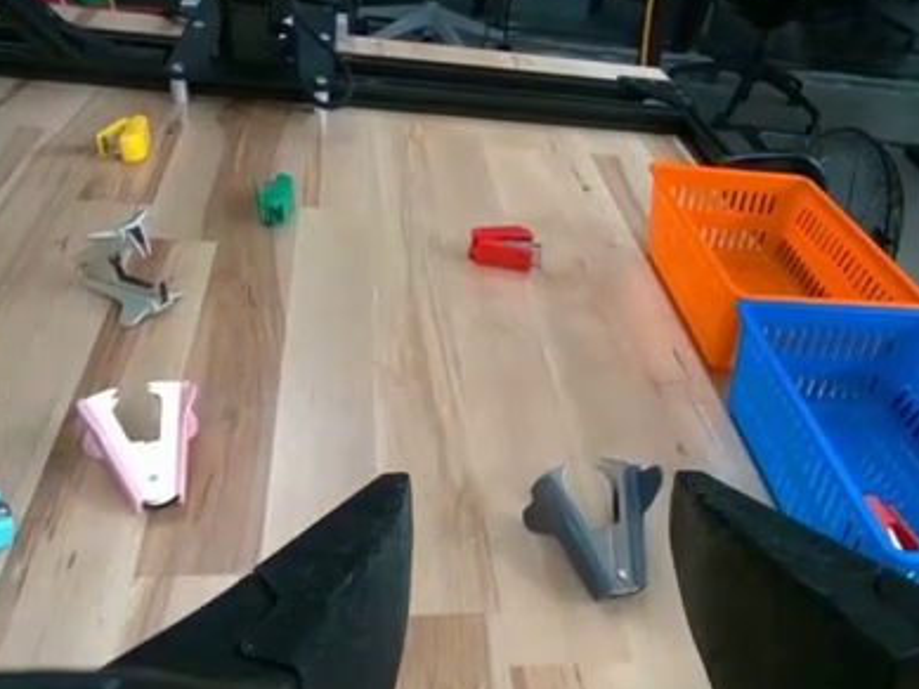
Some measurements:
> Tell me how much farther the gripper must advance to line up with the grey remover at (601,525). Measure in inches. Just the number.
7.2
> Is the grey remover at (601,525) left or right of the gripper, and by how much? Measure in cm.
3.9 right
